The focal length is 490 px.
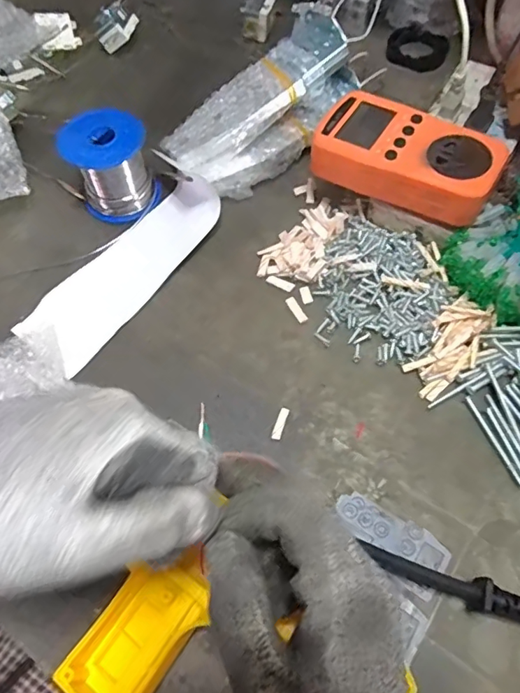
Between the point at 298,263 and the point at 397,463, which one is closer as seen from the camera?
the point at 397,463

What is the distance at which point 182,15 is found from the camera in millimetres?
530

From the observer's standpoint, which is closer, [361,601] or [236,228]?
[361,601]

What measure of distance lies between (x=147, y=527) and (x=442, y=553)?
0.19 m

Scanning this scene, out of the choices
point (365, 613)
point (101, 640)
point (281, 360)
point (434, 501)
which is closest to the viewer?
point (365, 613)

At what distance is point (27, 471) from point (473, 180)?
0.31 meters

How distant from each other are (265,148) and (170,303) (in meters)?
0.15

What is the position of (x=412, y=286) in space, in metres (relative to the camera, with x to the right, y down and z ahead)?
(0.111, -0.043, 0.358)

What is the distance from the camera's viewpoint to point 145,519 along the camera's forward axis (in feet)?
0.57

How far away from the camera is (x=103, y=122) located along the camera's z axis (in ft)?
1.22

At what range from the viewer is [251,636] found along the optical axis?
0.18 m

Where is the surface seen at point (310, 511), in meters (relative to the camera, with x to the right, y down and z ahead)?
(0.020, 0.064, 0.191)

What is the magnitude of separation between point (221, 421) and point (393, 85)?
1.194 ft

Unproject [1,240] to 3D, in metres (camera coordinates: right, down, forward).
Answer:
(-0.208, -0.085, 0.398)

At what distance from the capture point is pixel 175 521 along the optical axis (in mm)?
180

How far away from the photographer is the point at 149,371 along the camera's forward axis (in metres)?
0.34

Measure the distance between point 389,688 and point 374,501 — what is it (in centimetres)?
12.9

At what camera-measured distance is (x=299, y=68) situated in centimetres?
39.6

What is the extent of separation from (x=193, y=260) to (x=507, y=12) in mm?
332

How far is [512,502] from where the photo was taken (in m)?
0.30

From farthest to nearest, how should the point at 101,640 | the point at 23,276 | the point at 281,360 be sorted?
the point at 23,276
the point at 281,360
the point at 101,640

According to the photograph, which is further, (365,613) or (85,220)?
(85,220)

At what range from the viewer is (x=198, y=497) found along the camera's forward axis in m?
0.20
